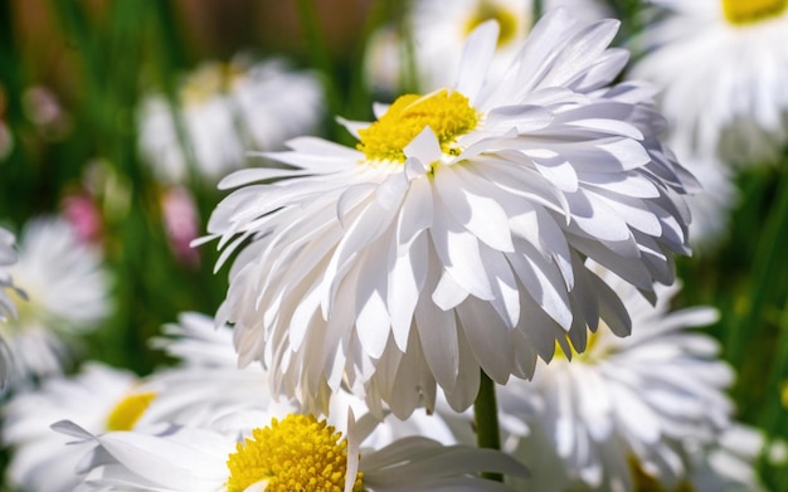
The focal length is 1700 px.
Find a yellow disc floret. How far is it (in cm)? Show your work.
Pixel: (414, 122)
Edge pixels: (356, 146), (472, 107)
Span in pixels = sqrt((472 - 356)**2 + (146 - 107)**2) = 122 px
Physical span ~ 1.3 cm
Depth = focal length * physical span / span in pixels = 1700 * 1.3 / 122 = 18.1 cm
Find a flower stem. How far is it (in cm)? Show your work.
Pixel: (487, 420)
Edge pixels: (482, 371), (492, 480)
Span in pixels = sqrt((492 - 482)**2 + (480 - 371)**2) = 109 px
Physical span ~ 1.1 cm
Depth = focal length * physical span / span in pixels = 1700 * 1.1 / 109 = 17.2 cm
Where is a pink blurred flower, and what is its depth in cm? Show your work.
Pixel: (181, 224)
Edge pixels: (175, 186), (188, 264)
Span in pixels = sqrt((188 - 175)**2 + (264 - 186)**2) = 79 px
Physical span ~ 1.9 cm
Depth = focal length * physical span / span in pixels = 1700 * 1.9 / 79 = 40.9 cm
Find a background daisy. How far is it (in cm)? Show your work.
Pixel: (227, 117)
Edge pixels: (140, 149), (319, 83)
Span in pixels = sqrt((319 - 140)**2 + (149 - 83)**2) = 191 px
Physical span ~ 5.2 cm
Depth = focal length * physical span / span in pixels = 1700 * 5.2 / 191 = 46.3 cm
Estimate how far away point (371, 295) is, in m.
0.159
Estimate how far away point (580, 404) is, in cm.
21.4
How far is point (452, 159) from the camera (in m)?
0.169
